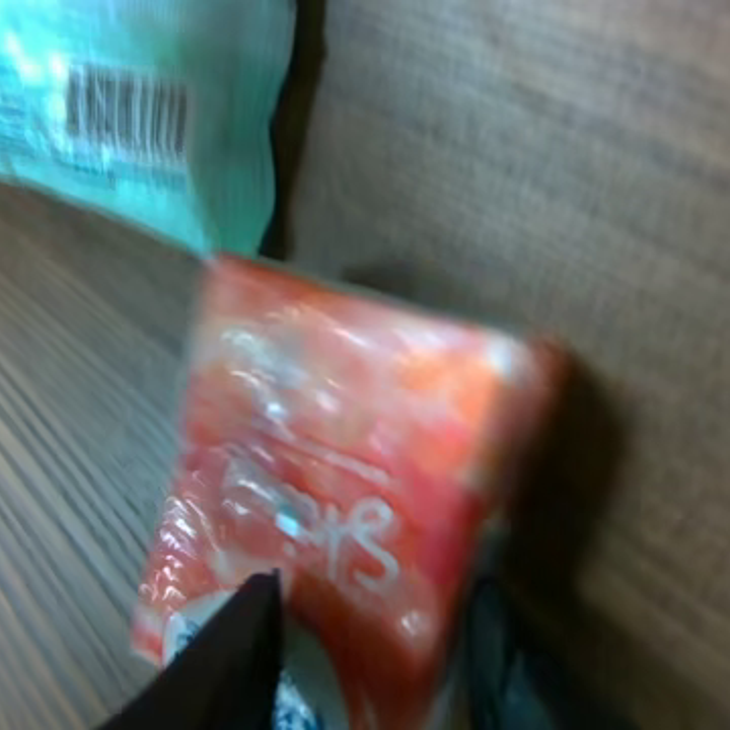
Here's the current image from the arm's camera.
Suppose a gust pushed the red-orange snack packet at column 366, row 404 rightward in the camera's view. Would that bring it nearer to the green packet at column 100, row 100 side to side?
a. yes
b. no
b. no
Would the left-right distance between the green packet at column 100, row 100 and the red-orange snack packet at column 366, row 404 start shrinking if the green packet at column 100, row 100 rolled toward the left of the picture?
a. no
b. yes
a. no
